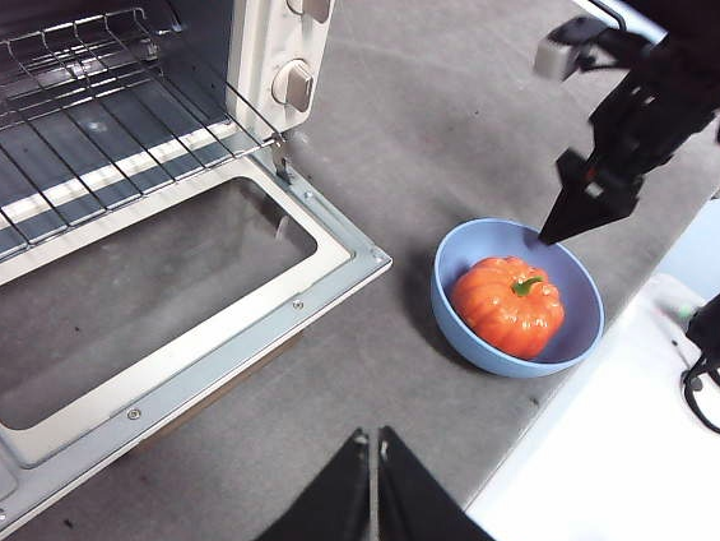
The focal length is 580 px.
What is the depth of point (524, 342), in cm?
43.7
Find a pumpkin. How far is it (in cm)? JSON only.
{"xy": [509, 304], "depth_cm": 43.7}
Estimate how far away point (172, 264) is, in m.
0.427
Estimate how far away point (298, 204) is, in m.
0.466
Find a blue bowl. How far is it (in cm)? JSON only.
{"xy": [460, 263], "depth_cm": 47.6}
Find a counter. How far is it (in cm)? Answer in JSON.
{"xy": [377, 115], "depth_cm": 59.4}
